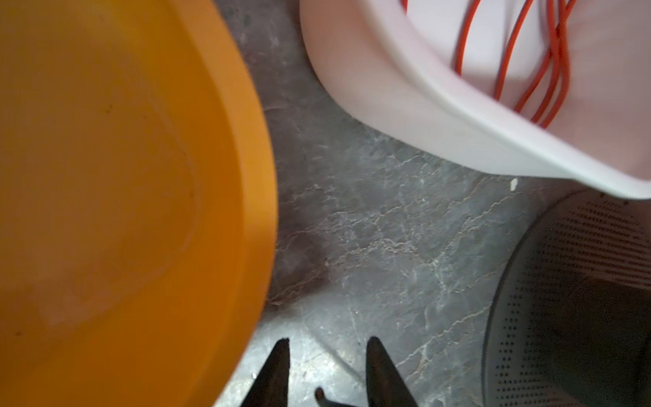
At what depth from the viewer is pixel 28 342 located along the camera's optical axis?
0.268 feet

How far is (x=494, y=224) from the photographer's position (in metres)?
0.15

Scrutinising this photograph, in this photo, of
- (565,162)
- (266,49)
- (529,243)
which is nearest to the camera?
(565,162)

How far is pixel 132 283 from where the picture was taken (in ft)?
0.29

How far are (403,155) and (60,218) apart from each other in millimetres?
136

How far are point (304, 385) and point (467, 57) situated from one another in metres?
0.17

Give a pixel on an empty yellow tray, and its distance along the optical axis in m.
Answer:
(103, 177), 0.088 m

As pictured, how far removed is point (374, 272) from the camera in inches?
5.00

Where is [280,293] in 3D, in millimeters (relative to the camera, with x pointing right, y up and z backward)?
(-19, -37, -113)

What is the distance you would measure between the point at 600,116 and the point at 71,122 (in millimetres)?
207

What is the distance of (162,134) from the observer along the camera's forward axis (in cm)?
9.1

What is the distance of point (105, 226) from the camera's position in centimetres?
8.8

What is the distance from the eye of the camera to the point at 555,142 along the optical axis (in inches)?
2.67

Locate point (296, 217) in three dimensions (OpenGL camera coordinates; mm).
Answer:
(-13, -6, -113)

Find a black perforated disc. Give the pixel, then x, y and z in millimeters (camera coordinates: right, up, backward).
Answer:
(558, 256), at (154, -33, -168)

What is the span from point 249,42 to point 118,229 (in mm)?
80

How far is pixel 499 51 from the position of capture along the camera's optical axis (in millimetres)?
140

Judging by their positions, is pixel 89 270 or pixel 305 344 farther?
pixel 305 344

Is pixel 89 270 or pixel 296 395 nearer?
pixel 89 270
